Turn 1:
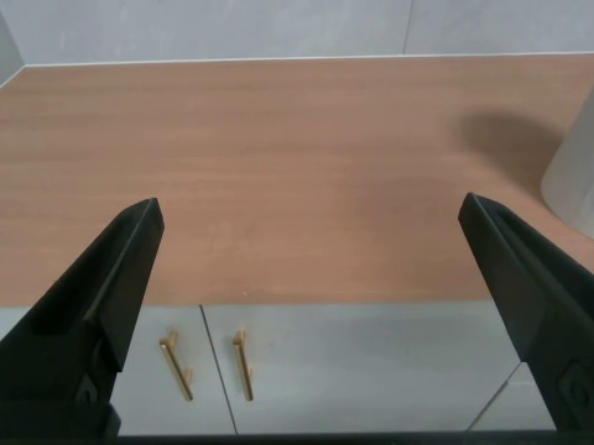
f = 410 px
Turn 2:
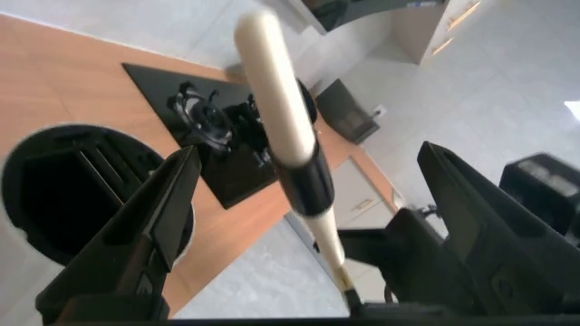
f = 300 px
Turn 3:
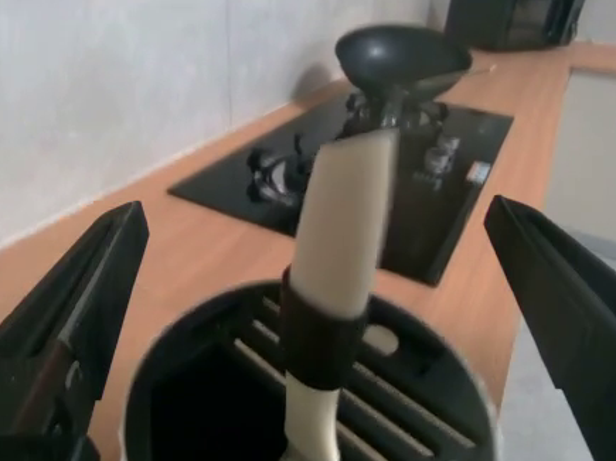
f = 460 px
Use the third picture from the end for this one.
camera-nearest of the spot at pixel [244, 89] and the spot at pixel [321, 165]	The spot at pixel [321, 165].
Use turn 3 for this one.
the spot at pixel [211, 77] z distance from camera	83.8 cm.
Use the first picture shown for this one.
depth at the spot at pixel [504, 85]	74.1 cm.
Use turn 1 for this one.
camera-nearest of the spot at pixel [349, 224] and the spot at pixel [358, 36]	The spot at pixel [349, 224].
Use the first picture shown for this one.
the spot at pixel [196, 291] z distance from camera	37.6 cm.
